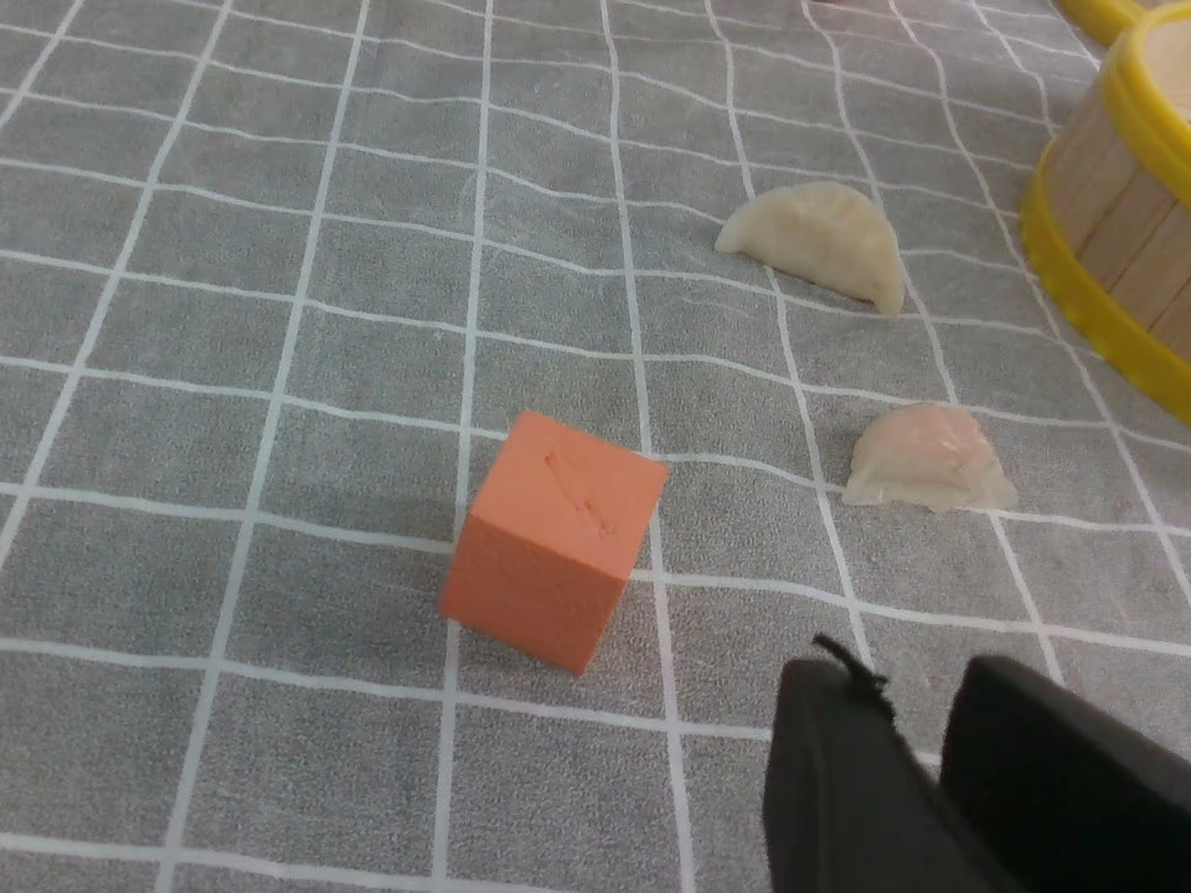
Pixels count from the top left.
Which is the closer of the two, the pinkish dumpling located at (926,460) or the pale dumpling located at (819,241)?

The pinkish dumpling.

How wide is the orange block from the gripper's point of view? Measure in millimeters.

34 millimetres.

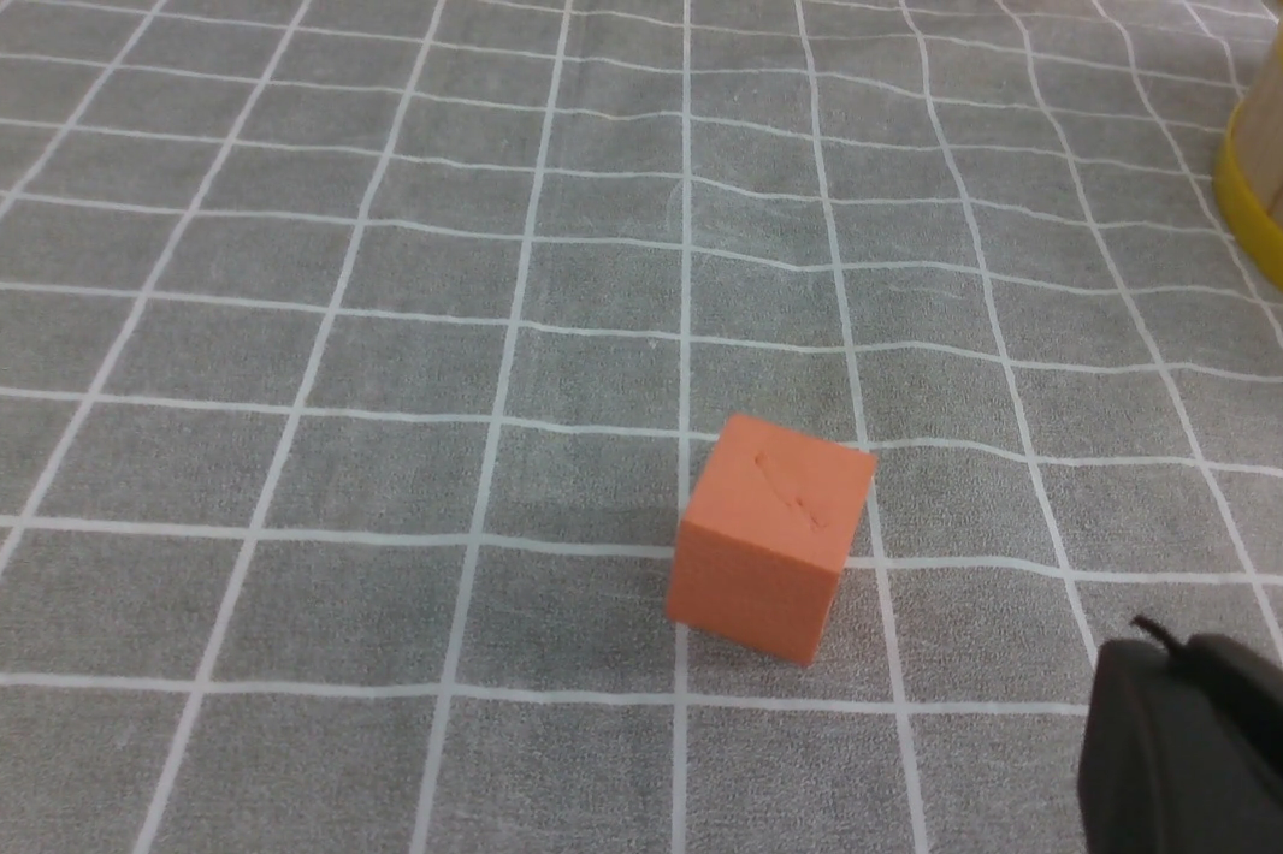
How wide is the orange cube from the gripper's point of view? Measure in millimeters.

34 millimetres.

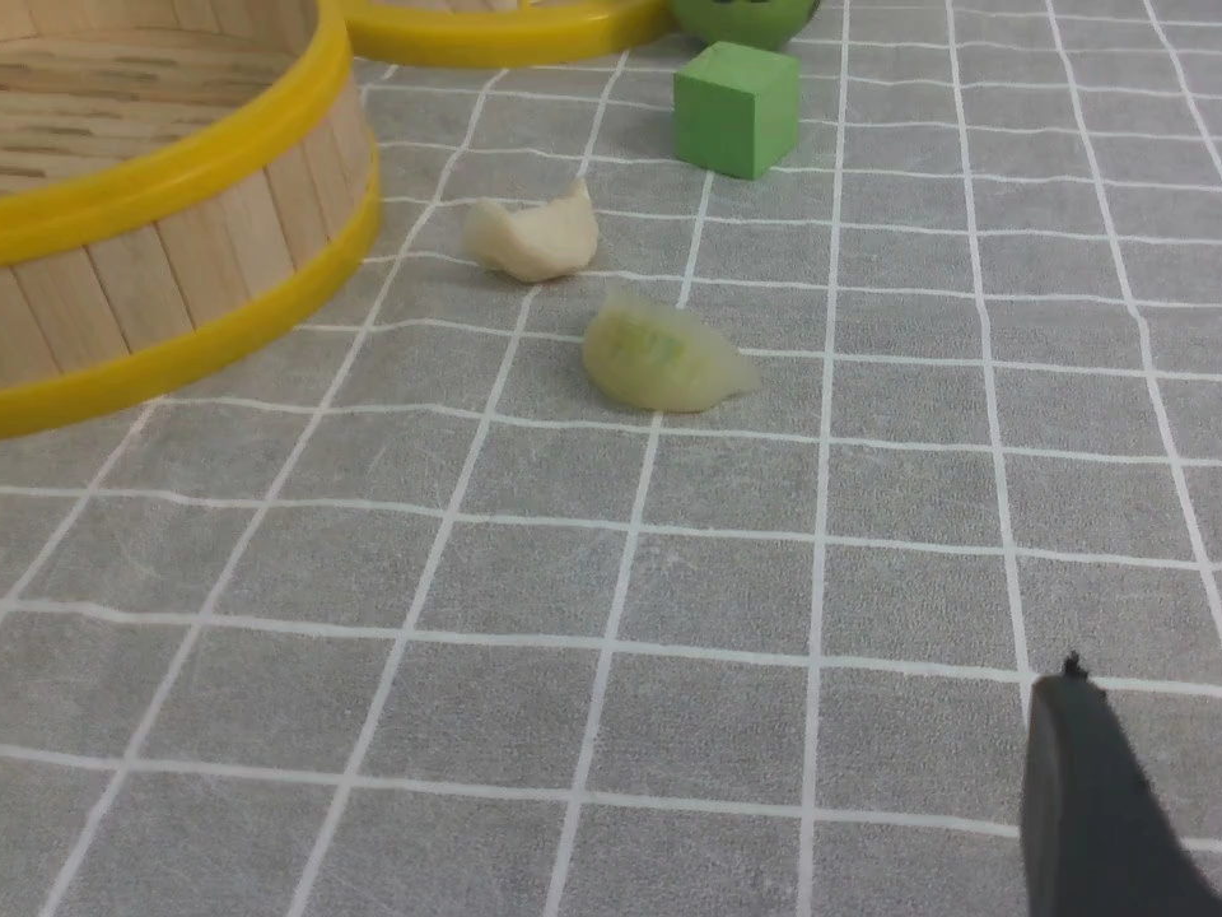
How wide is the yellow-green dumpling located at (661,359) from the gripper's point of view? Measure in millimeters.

32 millimetres.

